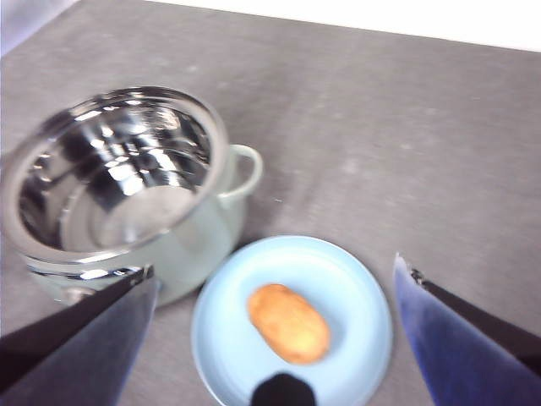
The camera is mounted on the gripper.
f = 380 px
the spot at <252, 88> / the spot at <361, 133> distance (metres)	0.210
distance camera to the spot at <454, 297> (metres)	0.107
distance camera to the spot at <334, 114> (metres)	0.593
the spot at <252, 88> depth value (metres)	0.651
nearest pick (the spot at <361, 133>, the spot at <9, 381>)	spot at <9, 381>
the spot at <171, 299> camera range (metres)	0.404
the spot at <504, 16> distance from the spot at <171, 299> (metres)	0.654
the spot at <504, 16> z distance from camera (metres)	0.610
